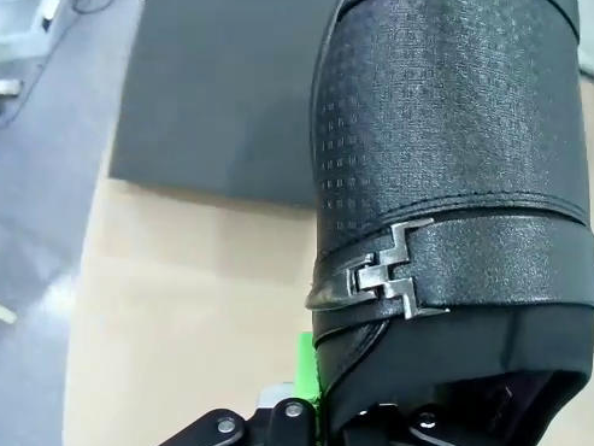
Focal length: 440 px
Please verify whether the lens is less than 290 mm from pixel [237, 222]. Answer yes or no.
no
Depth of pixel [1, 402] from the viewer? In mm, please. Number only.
1175
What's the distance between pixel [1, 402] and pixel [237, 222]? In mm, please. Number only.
1352
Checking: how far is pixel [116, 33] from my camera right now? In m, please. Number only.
1.535
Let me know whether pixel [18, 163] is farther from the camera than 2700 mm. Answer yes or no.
no
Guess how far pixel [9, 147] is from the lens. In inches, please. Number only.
55.2
